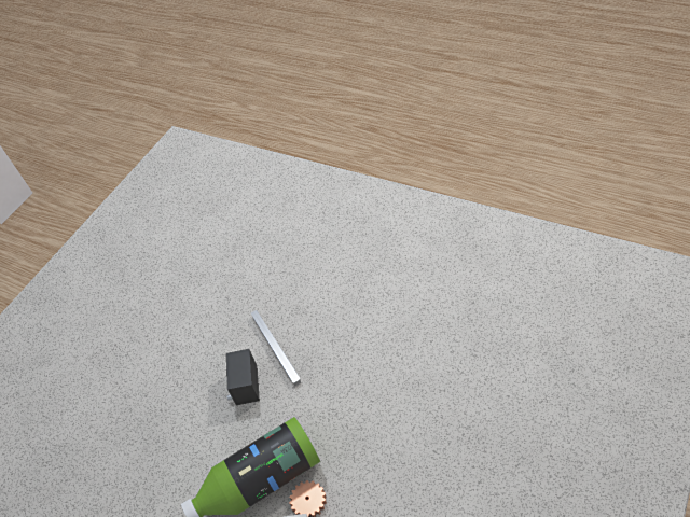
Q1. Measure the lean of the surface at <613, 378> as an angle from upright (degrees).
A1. 90

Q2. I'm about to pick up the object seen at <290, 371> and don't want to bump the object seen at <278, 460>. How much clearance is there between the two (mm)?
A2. 74

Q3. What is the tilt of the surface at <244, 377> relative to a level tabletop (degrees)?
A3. 0

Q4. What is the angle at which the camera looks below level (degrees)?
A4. 50

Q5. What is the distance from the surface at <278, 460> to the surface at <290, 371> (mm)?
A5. 169

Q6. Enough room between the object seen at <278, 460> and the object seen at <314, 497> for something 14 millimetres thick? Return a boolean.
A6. false

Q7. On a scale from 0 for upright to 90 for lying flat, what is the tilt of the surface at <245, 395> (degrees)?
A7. 0

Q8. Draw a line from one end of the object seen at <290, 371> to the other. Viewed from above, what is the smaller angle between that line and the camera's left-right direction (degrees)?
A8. 60

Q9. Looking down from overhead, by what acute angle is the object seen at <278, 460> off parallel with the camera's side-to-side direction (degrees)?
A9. 31

